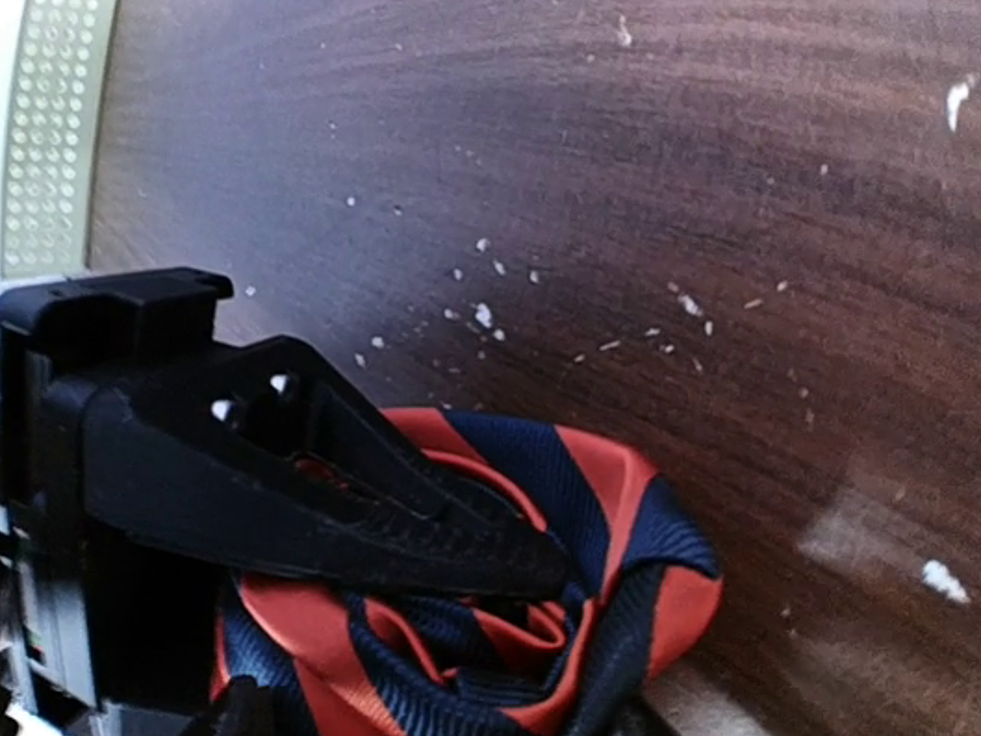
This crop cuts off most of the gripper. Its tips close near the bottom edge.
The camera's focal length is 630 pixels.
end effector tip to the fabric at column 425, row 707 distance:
17 mm.
